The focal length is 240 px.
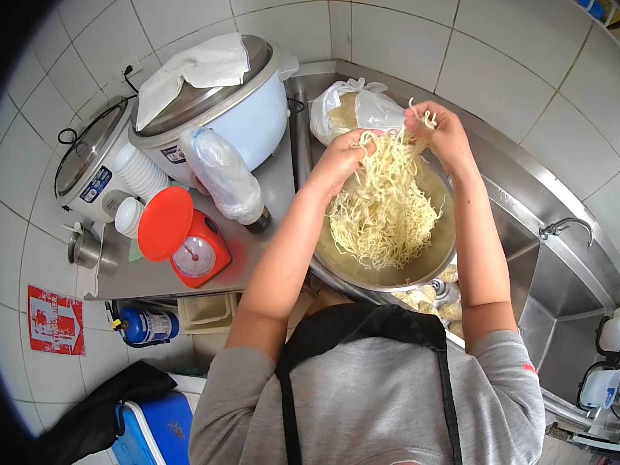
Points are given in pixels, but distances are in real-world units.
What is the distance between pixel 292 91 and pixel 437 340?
0.881 meters

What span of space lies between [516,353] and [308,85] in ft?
3.105

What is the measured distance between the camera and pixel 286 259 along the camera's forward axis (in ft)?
1.047

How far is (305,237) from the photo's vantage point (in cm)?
32.6

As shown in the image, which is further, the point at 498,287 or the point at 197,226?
the point at 197,226

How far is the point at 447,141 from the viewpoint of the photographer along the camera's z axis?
0.256 metres

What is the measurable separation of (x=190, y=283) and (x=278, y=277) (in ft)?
1.058

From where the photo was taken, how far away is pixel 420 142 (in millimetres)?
319

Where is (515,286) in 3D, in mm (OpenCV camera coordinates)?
(756, 200, 622)

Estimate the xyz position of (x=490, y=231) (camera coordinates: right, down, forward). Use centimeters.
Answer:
(25.0, -0.3, 26.1)

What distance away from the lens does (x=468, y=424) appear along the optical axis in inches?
5.04

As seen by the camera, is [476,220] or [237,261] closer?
[476,220]

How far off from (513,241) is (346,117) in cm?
73.7

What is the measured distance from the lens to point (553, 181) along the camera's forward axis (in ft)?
1.309

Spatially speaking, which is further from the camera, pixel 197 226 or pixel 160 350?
pixel 160 350

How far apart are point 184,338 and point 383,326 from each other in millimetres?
1402

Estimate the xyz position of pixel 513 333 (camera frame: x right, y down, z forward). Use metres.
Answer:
(0.255, 0.131, 0.199)

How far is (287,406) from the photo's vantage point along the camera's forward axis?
0.581ft

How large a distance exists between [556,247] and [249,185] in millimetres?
931

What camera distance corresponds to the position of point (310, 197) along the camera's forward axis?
319 millimetres

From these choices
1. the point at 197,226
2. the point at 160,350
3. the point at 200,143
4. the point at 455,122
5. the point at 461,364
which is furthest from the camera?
the point at 160,350

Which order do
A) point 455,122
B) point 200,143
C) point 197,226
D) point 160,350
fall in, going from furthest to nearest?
point 160,350 → point 197,226 → point 200,143 → point 455,122

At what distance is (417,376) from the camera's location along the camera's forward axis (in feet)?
0.665
